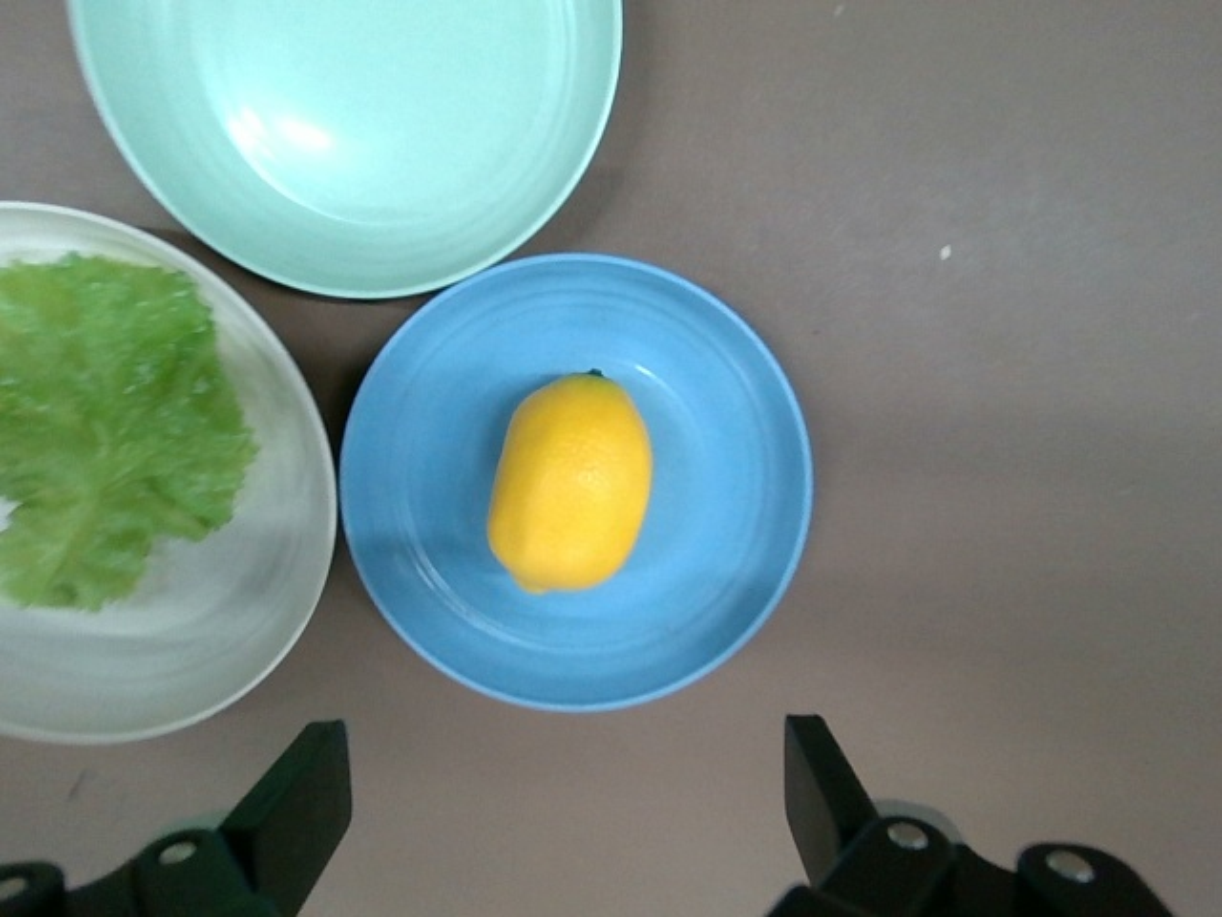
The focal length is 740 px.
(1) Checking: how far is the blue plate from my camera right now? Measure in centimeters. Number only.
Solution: 33.5
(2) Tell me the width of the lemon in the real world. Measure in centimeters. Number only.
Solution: 5.9
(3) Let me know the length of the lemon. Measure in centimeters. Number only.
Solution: 8.7
